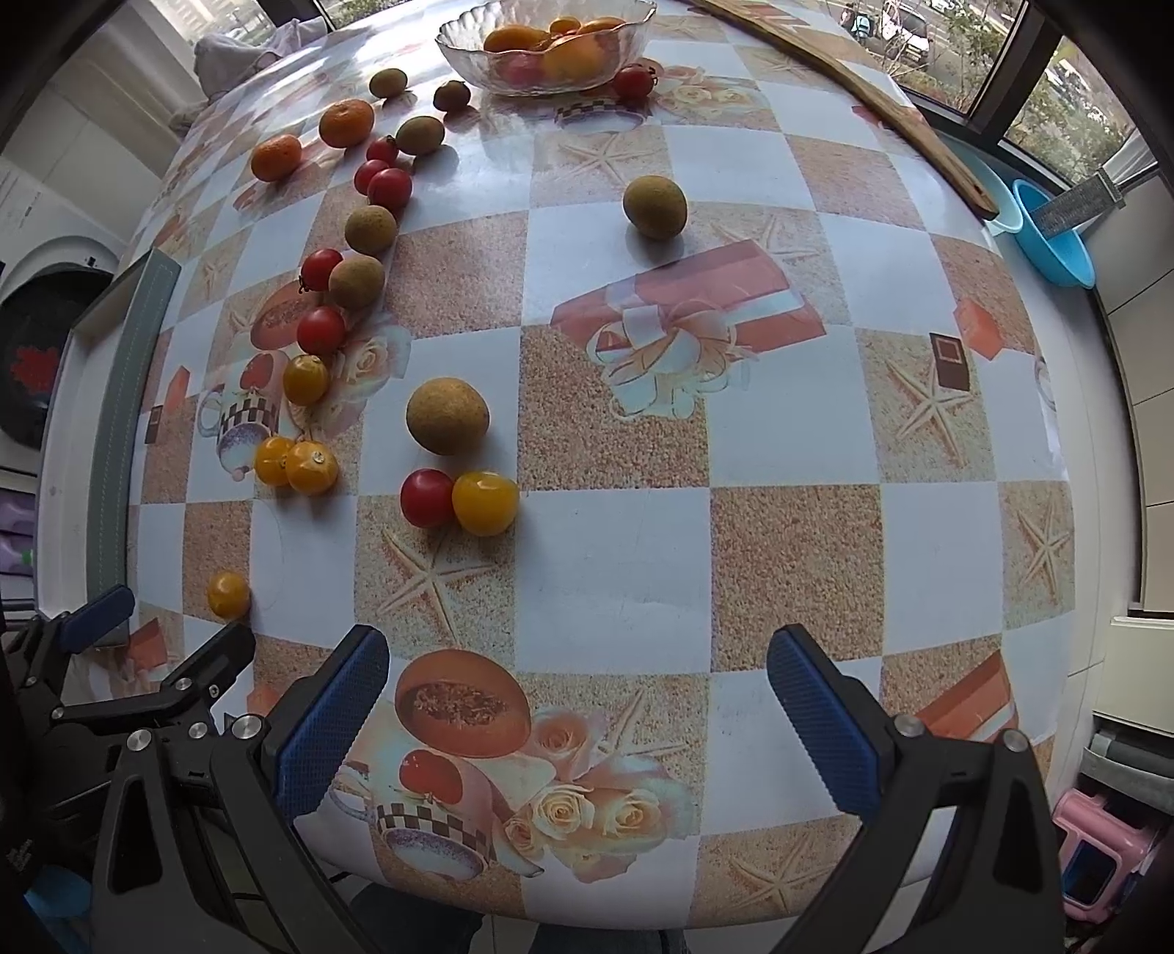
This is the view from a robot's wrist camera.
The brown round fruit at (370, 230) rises 2.3 cm from the tabletop.
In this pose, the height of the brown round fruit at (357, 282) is 2.2 cm.
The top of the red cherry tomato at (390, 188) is 2.0 cm above the tabletop.
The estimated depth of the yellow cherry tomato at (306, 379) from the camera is 15.7 cm.
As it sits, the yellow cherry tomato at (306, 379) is 1.9 cm tall.
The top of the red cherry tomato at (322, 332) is 1.9 cm above the tabletop.
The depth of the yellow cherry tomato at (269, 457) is 15.3 cm.
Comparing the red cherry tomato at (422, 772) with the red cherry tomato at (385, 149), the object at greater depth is the red cherry tomato at (385, 149).
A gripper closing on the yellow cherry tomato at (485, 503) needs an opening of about 2.1 cm.
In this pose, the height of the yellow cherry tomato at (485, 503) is 1.7 cm.
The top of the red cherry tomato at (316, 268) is 1.9 cm above the tabletop.
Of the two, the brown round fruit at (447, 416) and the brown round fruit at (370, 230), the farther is the brown round fruit at (370, 230).
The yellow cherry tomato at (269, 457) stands 1.8 cm high.
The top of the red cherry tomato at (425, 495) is 1.6 cm above the tabletop.
